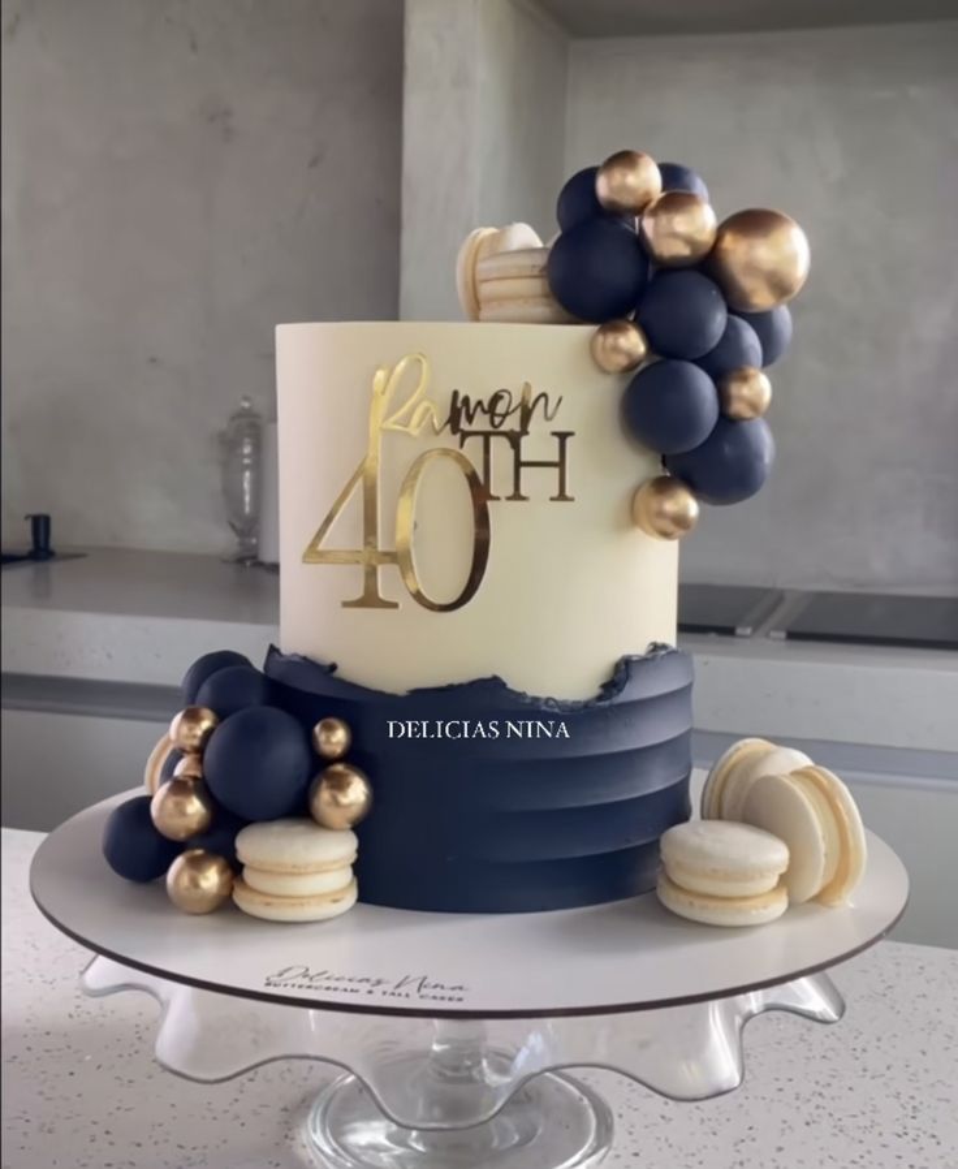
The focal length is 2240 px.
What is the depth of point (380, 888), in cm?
80.8
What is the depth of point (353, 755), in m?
0.810
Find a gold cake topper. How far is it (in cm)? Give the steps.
Position in the image: (479, 486)
Edges: (344, 605), (526, 382)
Apparent span = sqrt((526 - 344)**2 + (605 - 382)**2) = 288 px
Physical span ~ 10.2 cm
Depth = focal length * physical span / apparent span = 2240 * 10.2 / 288 = 79.3 cm
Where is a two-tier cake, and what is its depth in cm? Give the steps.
Position in the image: (484, 573)
Edges: (292, 917), (703, 188)
Apparent span = sqrt((703 - 292)**2 + (917 - 188)**2) = 837 px
Physical span ~ 29.9 cm
Depth = focal length * physical span / apparent span = 2240 * 29.9 / 837 = 80.0 cm
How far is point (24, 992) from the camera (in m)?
0.971
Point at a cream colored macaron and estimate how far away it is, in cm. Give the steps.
Position in the image: (837, 832)
Edges: (823, 767), (850, 894)
Apparent span = sqrt((850 - 823)**2 + (894 - 767)**2) = 130 px
Physical span ~ 4.7 cm
Depth = focal length * physical span / apparent span = 2240 * 4.7 / 130 = 81.0 cm
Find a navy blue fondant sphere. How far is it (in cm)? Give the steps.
Position in the image: (259, 764)
Edges: (240, 711), (279, 816)
Apparent span = sqrt((279 - 240)**2 + (816 - 711)**2) = 112 px
Physical span ~ 4.0 cm
Depth = focal length * physical span / apparent span = 2240 * 4.0 / 112 = 80.0 cm
